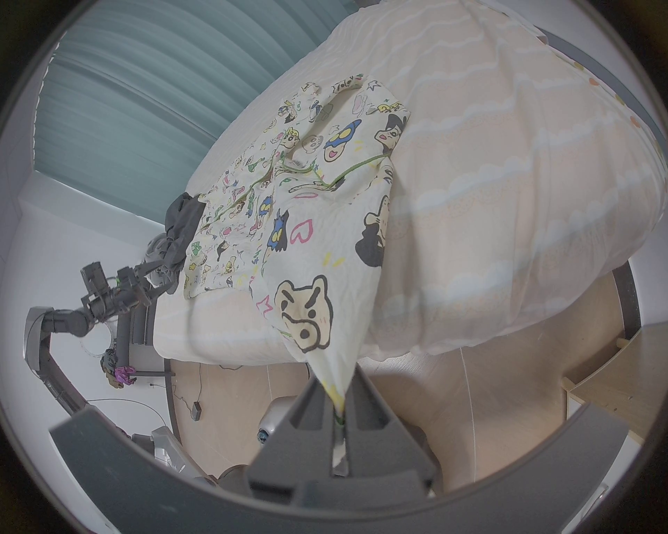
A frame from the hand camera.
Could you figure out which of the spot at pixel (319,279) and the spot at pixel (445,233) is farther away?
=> The spot at pixel (445,233)
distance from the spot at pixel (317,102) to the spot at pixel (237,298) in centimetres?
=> 35.2 cm
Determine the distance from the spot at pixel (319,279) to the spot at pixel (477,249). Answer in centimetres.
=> 11.3 cm
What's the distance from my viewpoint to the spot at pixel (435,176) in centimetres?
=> 13.4 cm
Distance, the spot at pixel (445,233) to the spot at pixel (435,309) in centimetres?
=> 5.8 cm
